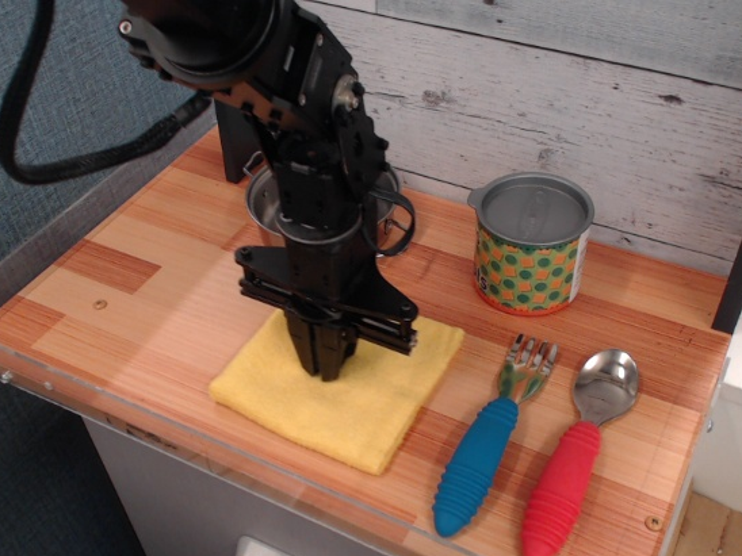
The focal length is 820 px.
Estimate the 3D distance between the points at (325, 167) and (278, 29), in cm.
10.2
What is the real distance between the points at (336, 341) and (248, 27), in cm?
20.1
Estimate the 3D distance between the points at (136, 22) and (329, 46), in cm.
6.9
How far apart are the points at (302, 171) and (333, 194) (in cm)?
1.7
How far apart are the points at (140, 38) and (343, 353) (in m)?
0.199
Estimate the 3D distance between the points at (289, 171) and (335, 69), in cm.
6.1
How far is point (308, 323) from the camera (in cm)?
43.3
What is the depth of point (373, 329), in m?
0.422
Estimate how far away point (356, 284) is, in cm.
41.8
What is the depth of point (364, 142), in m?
0.359
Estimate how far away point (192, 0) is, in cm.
22.7
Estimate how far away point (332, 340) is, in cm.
42.6
